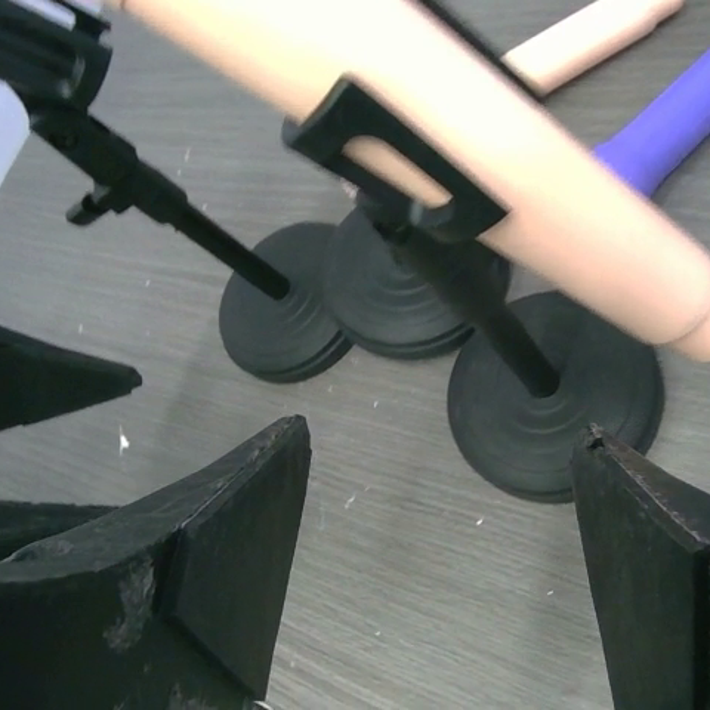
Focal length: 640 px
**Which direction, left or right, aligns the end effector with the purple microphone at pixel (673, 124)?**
Right for the purple microphone at pixel (673, 124).

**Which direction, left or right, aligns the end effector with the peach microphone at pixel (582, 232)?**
Right for the peach microphone at pixel (582, 232).

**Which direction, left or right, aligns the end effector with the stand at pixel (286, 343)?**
Left for the stand at pixel (286, 343).

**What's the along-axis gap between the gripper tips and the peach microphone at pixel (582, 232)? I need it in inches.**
The peach microphone at pixel (582, 232) is 1.4 inches ahead.

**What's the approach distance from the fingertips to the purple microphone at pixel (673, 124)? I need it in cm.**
22.1 centimetres or so.

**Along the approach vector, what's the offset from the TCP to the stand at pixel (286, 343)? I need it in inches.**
Roughly 7.1 inches ahead of the tips.

